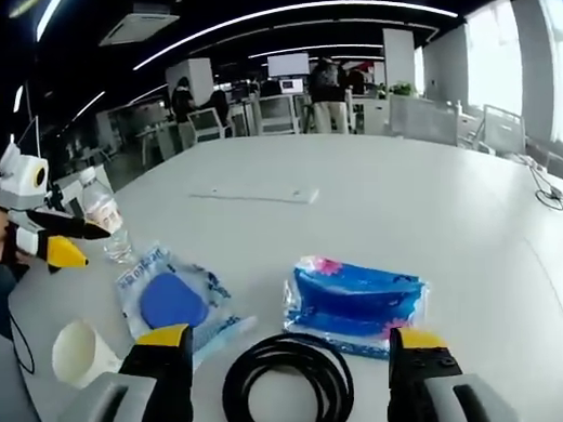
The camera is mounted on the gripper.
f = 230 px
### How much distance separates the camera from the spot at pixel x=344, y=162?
roughly 0.590 meters

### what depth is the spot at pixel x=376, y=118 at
roughly 2.519 meters

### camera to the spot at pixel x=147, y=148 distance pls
roughly 4.128 meters

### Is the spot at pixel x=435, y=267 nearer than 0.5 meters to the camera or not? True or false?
true

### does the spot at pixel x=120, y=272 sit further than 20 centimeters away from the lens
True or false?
true

